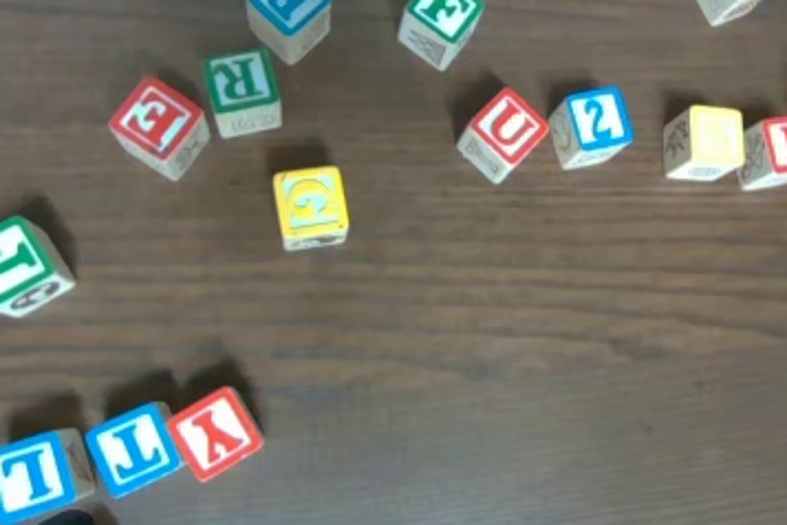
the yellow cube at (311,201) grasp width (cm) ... 3
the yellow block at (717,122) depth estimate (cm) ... 37
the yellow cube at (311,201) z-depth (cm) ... 32
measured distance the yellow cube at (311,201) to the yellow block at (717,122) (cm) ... 21
